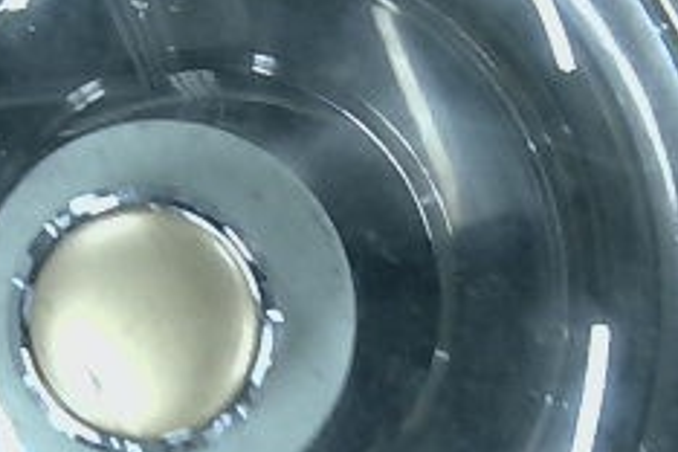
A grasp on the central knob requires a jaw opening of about 3.8cm.
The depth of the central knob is 21.8cm.
